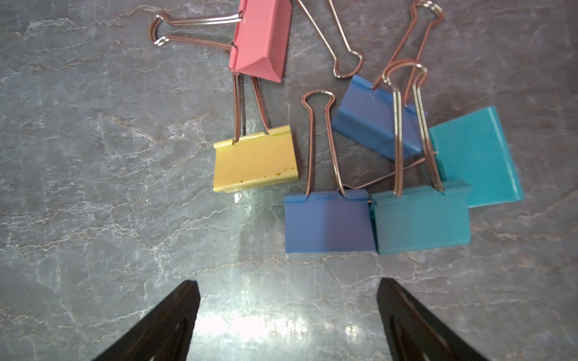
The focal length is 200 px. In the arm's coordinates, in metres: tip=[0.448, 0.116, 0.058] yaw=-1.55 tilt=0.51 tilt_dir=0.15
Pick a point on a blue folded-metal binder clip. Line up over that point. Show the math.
Blue folded-metal binder clip: at (468, 139)
Spot straight below the gripper: (291, 258)
Offset right in the image ≈ 0.104 m
Offset up in the image ≈ 0.073 m
Image right, in the arm's axes = (cos(yaw), sin(yaw)) = (cos(-1.55), sin(-1.55)) = (0.021, -1.000)
Image up, in the arm's axes = (-sin(yaw), cos(yaw)) = (1.000, 0.021)
Move = offset right × image right + offset up × image up = 0.104 × (0.021, -1.000) + 0.073 × (1.000, 0.021) = (0.075, -0.102) m
Goal = tip + move = (0.448, 0.116) + (0.075, -0.102) = (0.523, 0.014) m
Length of the move = √(0.075² + (-0.102)²) = 0.127 m
Already lined up (within 0.02 m)? 0.127 ≥ 0.02, so no
